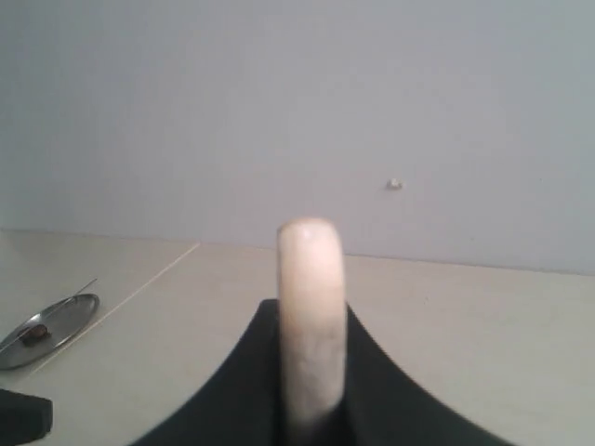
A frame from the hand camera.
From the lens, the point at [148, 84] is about 832 mm away.
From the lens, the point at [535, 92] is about 457 mm away.
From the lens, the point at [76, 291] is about 1014 mm away.
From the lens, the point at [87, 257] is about 1184 mm away.
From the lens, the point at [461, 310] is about 543 mm away.
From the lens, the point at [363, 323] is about 584 mm away.
